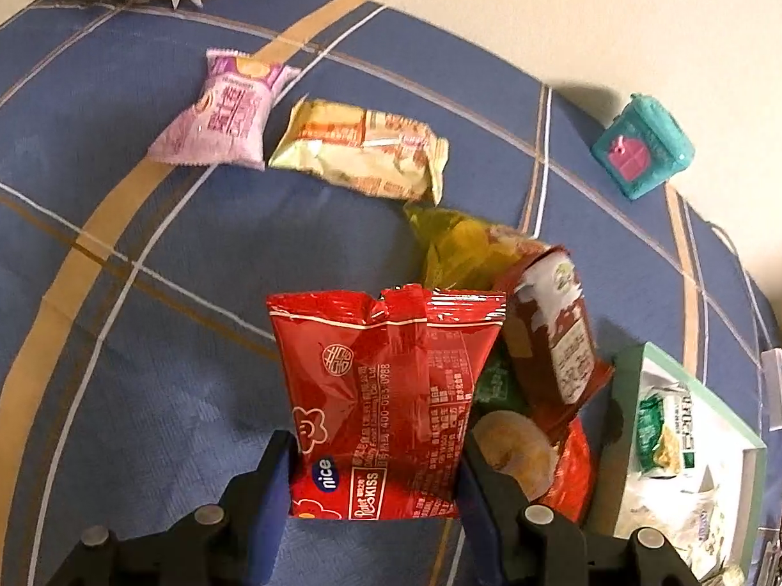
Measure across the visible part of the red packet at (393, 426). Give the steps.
Actual size ≈ 6.7 cm
Opposite edges: (385, 291), (400, 518)
Apparent size = √((400 − 385)² + (518 − 291)²) = 227 px
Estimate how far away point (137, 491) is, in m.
0.142
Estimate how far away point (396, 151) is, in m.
0.195
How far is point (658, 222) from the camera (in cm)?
31.9
